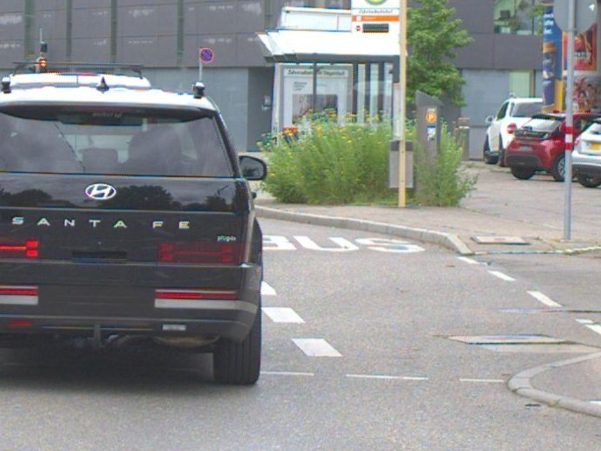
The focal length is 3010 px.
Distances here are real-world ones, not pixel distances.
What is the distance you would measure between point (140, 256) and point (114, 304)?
285mm

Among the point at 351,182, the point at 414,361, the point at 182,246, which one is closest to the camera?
the point at 182,246

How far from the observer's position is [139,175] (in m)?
16.1

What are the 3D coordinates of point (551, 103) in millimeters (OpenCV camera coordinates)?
(6374, -3097, 76772)

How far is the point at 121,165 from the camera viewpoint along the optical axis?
15994 mm

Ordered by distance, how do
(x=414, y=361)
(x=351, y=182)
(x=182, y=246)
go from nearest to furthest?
(x=182, y=246) < (x=414, y=361) < (x=351, y=182)

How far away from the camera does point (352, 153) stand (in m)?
46.7

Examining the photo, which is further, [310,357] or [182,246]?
[310,357]

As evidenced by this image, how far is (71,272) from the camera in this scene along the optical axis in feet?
52.3

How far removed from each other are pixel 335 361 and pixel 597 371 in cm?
173

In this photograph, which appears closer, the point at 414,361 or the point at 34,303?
the point at 34,303

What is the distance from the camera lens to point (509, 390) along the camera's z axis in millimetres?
18179

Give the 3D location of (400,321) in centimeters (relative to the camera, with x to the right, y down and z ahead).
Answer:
(79, 75, 2368)

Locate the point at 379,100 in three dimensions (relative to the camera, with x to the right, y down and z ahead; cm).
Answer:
(141, -222, 5381)

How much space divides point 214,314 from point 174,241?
19.2 inches

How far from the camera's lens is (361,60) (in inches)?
1937

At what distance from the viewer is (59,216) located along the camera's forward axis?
15.9m

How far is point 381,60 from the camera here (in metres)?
49.3

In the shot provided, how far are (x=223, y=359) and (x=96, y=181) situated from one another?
3.97 feet

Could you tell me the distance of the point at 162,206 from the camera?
15947 mm

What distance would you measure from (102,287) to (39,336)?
0.43m

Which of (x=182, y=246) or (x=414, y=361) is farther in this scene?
(x=414, y=361)

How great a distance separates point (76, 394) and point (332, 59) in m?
32.6
